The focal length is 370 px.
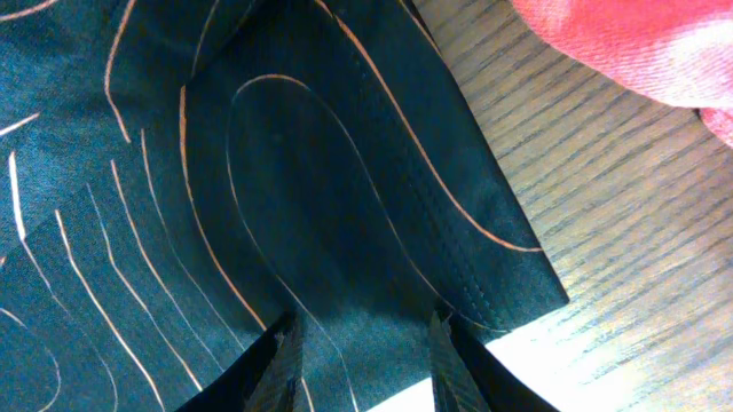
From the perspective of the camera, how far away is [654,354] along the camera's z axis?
0.11 metres

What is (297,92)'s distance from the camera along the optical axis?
0.277 feet

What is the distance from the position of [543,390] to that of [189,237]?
0.359 ft

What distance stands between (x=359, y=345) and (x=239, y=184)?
0.178ft

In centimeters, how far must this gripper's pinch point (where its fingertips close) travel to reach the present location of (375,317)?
0.8

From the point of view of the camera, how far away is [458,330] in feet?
0.26

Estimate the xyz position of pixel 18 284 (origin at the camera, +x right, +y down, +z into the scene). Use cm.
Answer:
(-9.2, 2.1, 9.8)

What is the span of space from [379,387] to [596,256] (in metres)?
0.07

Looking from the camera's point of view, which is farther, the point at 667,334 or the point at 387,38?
the point at 667,334

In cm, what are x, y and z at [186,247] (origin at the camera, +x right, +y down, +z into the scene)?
(-4.6, 1.1, 9.7)

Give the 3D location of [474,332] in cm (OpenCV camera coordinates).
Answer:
(3.1, 3.6, 10.3)

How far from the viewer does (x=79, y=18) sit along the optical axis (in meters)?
0.07

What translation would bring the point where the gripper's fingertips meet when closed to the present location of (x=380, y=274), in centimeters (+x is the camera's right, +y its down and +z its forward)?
(0.5, -1.6, 0.3)

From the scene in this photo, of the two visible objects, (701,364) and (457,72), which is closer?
(457,72)

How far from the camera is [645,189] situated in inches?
3.63

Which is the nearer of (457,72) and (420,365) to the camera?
(457,72)

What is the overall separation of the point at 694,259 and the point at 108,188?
154 mm

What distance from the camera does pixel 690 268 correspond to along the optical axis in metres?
0.10

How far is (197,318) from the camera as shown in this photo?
0.337 feet

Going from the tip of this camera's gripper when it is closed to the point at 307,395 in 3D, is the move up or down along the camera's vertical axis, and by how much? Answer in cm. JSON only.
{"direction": "down", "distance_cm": 2.1}

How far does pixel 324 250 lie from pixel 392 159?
29mm

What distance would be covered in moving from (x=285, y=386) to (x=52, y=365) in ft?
0.26

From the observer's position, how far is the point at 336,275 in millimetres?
98

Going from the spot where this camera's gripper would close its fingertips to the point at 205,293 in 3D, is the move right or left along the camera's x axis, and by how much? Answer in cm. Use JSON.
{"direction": "left", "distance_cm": 4.3}

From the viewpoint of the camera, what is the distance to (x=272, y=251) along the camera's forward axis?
0.316 feet
